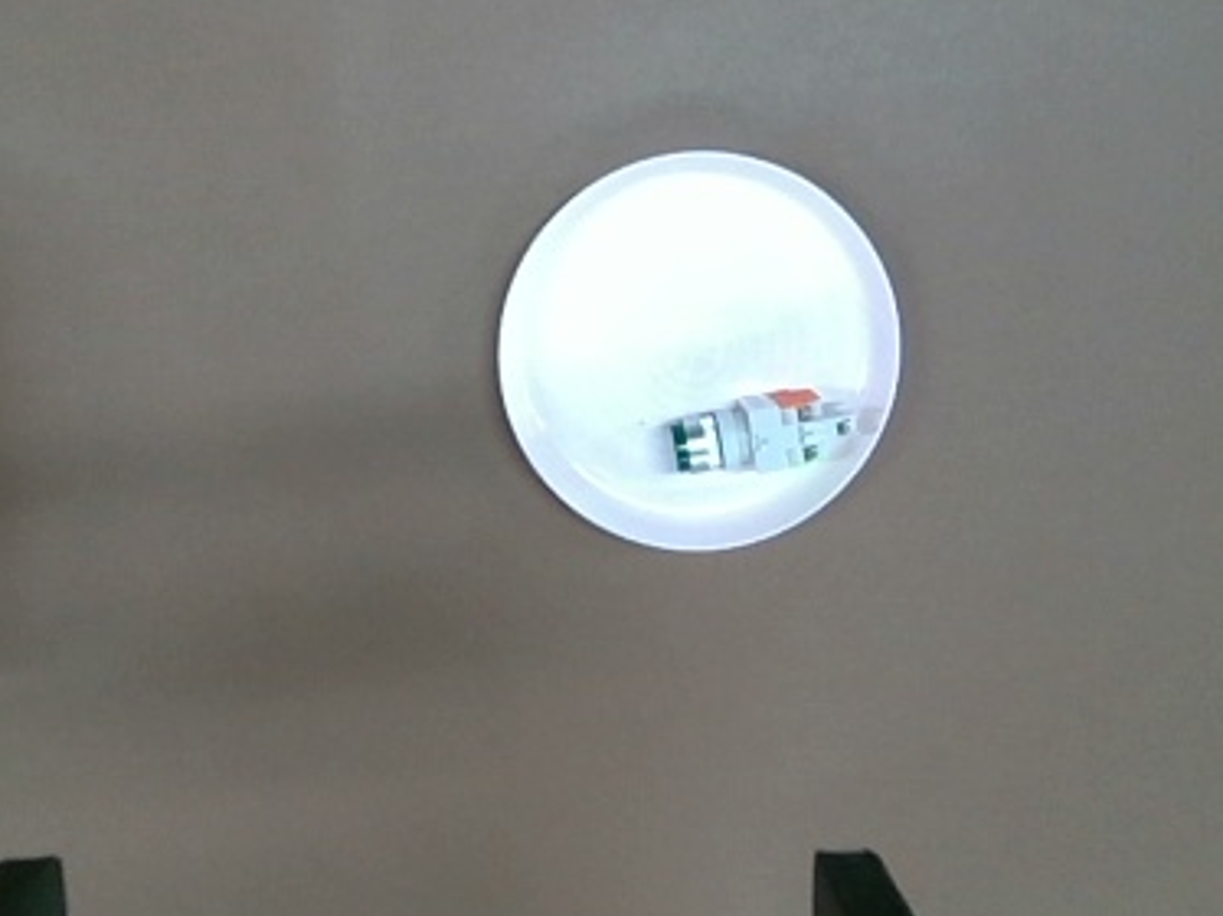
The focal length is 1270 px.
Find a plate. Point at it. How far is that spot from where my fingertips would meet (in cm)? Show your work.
Where the fingertips would meet: at (441, 875), depth ≈ 16.4 cm
Plate: at (701, 279), depth ≈ 59.2 cm
Forward = object depth − fingertip depth = 59.2 − 16.4 = 42.8 cm
Right of the fingertips ≈ 9.3 cm
Down from the fingertips ≈ -12.3 cm
Total distance = √(forward² + right² + down²) = √(42.8² + 9.3² + (-12.3)²) = 45.5 cm
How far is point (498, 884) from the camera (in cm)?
64.6
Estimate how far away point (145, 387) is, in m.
0.608
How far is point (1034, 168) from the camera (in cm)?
58.4
